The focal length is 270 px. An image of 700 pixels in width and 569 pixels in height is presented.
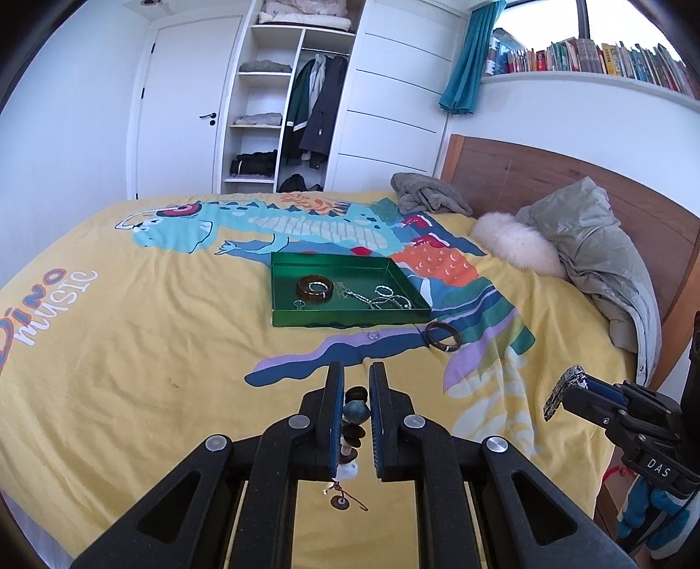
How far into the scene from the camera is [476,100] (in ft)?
3.789

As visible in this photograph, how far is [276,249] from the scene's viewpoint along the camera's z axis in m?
0.663

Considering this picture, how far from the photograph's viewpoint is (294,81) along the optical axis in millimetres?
1281

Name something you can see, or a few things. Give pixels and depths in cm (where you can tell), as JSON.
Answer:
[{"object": "beaded bracelet", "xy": [352, 420]}, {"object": "crumpled grey garment", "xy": [429, 193], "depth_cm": 98.4}, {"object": "teal curtain", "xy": [464, 57]}, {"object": "blue dinosaur", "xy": [175, 228], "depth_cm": 68.6}, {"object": "pale green padded jacket", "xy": [604, 245]}, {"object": "white wardrobe", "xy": [394, 110], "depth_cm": 142.2}]

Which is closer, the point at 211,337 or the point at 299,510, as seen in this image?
the point at 299,510

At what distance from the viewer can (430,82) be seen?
132.4cm

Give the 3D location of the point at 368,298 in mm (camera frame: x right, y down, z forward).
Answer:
(25, 1, 559)

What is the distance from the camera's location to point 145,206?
86.1 centimetres

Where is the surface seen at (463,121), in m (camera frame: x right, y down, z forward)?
(0.687, -1.131, 1.352)

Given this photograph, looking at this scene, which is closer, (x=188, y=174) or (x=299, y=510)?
(x=299, y=510)

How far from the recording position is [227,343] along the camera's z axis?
1.249 ft

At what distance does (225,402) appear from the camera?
299 mm

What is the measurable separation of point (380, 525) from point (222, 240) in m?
0.719

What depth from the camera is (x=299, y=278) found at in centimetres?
54.7

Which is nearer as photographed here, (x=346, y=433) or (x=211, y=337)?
(x=346, y=433)

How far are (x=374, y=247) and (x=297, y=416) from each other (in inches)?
28.82

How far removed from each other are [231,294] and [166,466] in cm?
34.0

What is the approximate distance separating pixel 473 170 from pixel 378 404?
1.504 m
